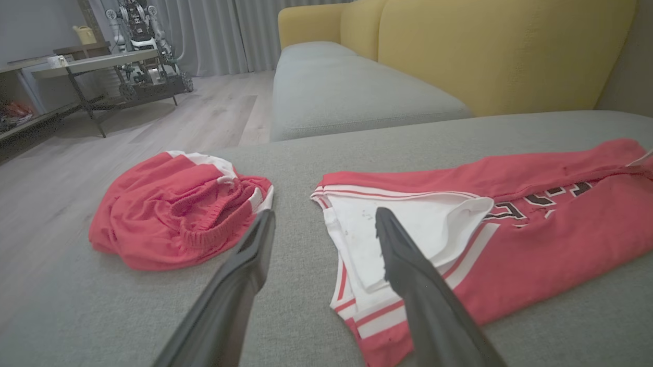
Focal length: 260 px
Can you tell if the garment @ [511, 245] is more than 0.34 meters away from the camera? no
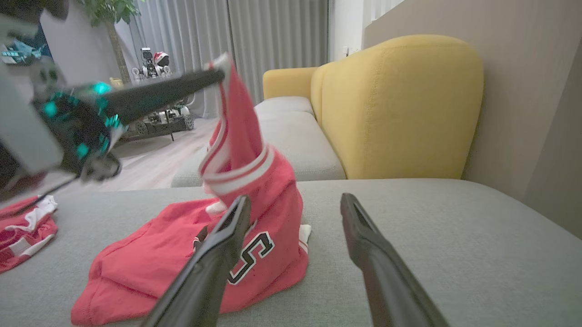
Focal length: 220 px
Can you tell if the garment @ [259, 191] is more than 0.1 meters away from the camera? yes
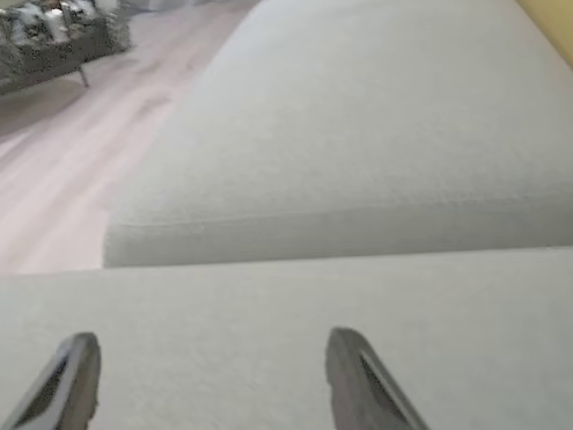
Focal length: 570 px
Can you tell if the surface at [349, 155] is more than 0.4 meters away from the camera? yes
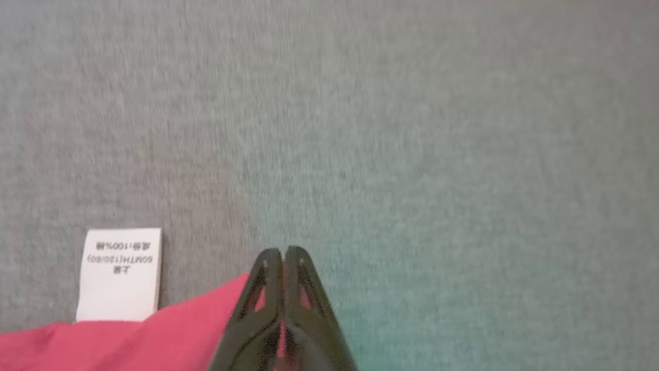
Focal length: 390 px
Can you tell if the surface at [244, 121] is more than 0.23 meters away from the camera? no
